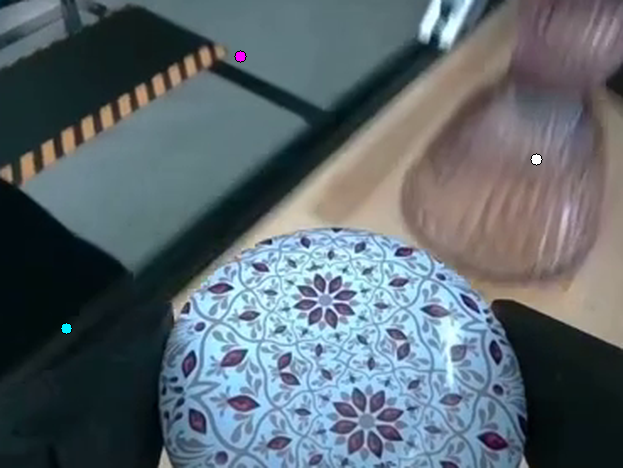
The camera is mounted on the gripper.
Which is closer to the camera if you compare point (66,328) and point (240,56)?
Point (66,328).
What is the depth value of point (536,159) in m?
Approximately 0.164 m.
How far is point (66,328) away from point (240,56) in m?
Approximately 1.694 m.
